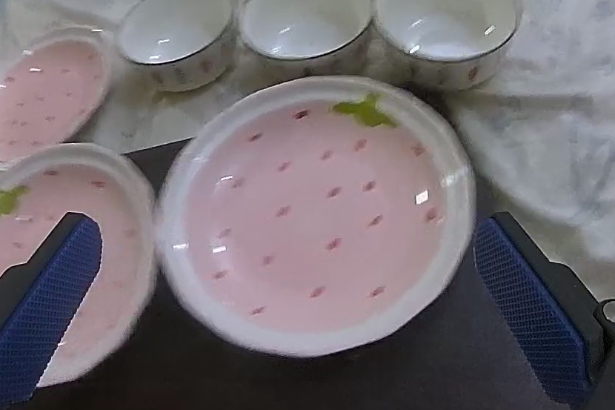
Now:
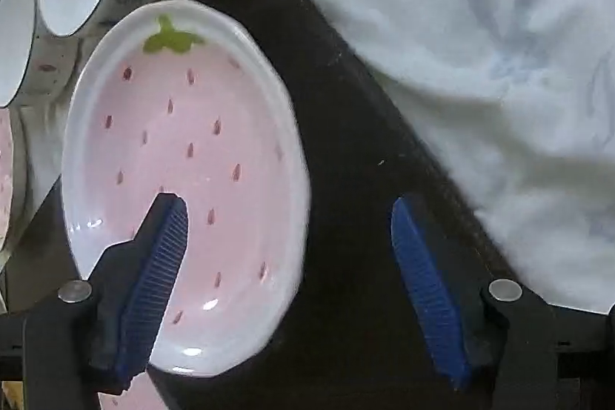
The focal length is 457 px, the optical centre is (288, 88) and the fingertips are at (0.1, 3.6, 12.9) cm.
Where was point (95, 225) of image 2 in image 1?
[187, 205]
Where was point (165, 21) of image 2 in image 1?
[372, 99]
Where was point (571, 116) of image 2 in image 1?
[611, 243]
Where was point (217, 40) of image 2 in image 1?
[415, 131]
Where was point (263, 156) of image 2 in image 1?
[410, 219]
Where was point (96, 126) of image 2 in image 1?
[240, 135]
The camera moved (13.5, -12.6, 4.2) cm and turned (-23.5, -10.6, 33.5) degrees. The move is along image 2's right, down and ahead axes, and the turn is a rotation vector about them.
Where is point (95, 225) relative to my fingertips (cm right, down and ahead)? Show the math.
In image 1: (187, 205)
Lens distortion: too large to triangulate
Depth ≈ 27.3 cm
Right of the camera ≈ -12.7 cm
Down from the camera ≈ 9.0 cm
From the fingertips = (right, down, depth) - fingertips = (-12.7, 9.0, 27.3) - (0.1, 3.6, 12.9) = (-12.8, 5.4, 14.4) cm
Between the fingers? no
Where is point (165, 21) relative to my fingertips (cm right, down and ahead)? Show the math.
In image 1: (372, 99)
Lens distortion: small
Corrected for the turn = (372, 99) rotated by (23.5, 10.6, -33.5) degrees = (404, -177)
Parallax in x = 404 - 165 = 239 px
Pixels from centre = 404 - 288 = 116 px
Depth = (focal length · move right - pixels from centre · move ahead) / parallax = (457 · 13.5 - 116 · 4.2) / 239 = (6169.5 - 487.2) / 239 = 5682.3 / 239 = 23.8 cm
Right of the camera ≈ -6.6 cm
Down from the camera ≈ -3.6 cm
From the fingertips = (right, down, depth) - fingertips = (-6.6, -3.6, 23.8) - (0.1, 3.6, 12.9) = (-6.7, -7.2, 10.9) cm
Between the fingers? no
